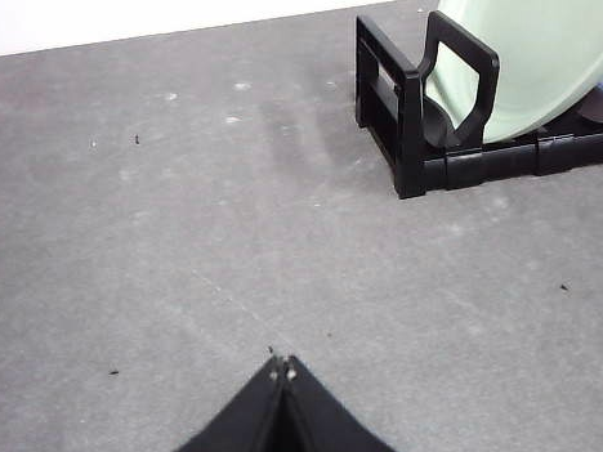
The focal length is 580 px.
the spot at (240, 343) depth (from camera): 271 millimeters
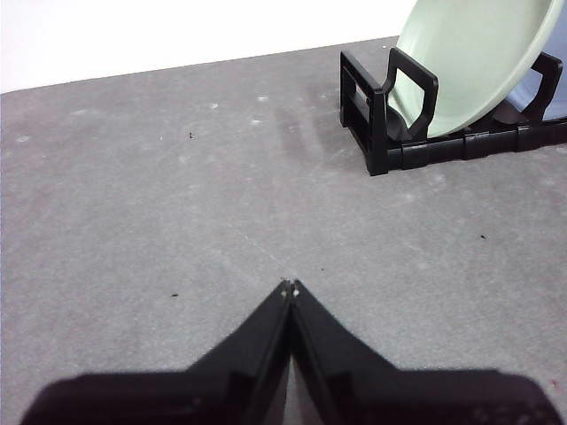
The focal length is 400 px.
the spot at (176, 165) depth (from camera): 407 millimeters
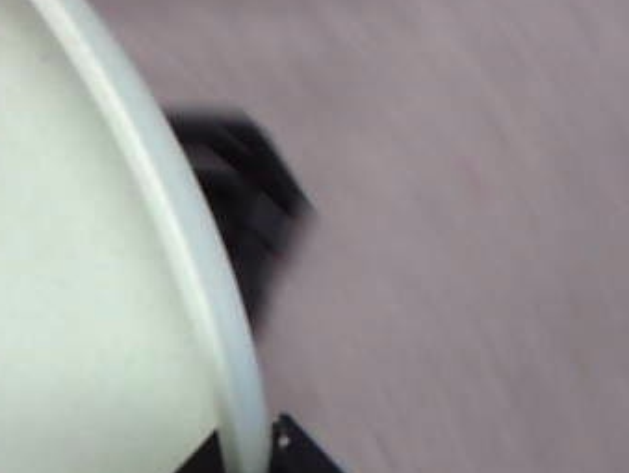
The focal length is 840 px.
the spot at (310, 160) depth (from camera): 535 millimeters
